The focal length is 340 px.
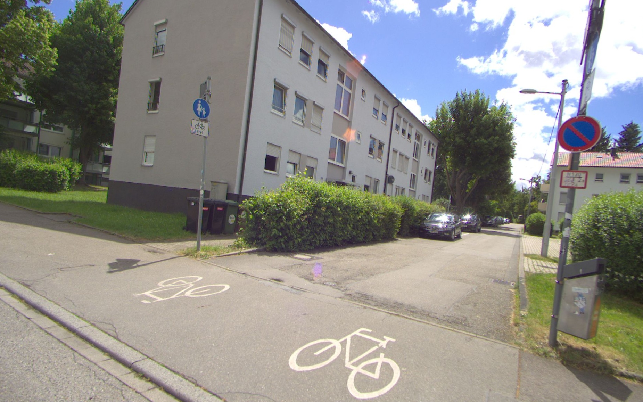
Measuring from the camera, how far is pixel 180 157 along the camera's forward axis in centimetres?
1510

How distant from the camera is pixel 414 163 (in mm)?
31915

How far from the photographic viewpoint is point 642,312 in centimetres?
567

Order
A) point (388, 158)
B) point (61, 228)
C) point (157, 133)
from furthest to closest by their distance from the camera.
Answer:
point (388, 158)
point (157, 133)
point (61, 228)

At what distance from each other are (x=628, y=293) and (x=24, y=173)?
25626 mm

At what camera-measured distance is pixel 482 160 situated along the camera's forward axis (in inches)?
1492

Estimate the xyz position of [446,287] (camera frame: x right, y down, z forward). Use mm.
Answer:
(2460, 1624, 6687)

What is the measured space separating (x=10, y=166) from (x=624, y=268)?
92.8ft

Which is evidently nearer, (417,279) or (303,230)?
(417,279)

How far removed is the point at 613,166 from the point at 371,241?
1731 inches

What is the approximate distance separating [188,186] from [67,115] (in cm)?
1832

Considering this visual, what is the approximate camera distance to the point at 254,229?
30.8ft

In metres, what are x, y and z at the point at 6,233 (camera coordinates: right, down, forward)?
(-6.74, 0.67, 7.28)

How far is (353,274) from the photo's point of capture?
7006 mm

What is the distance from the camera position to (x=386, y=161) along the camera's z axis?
2550 cm

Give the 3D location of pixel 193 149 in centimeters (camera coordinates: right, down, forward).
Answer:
(-545, -211, 1464)

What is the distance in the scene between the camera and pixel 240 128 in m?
13.3

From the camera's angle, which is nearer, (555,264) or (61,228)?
(61,228)

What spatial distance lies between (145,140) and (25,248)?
11599 mm

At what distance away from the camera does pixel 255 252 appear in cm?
832

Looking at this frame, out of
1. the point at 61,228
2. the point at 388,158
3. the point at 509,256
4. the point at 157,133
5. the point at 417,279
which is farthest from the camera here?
the point at 388,158

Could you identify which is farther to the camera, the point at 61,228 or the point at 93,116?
the point at 93,116

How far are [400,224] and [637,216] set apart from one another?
10635 millimetres
